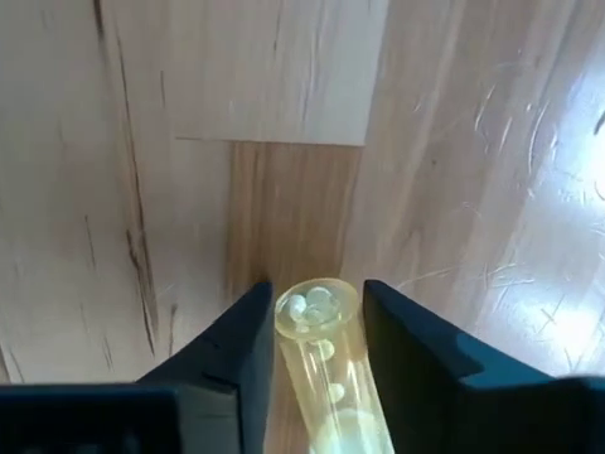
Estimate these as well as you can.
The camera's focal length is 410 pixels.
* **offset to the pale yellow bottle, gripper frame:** 0.1 centimetres to the left, then 0.6 centimetres down, then 0.4 centimetres back
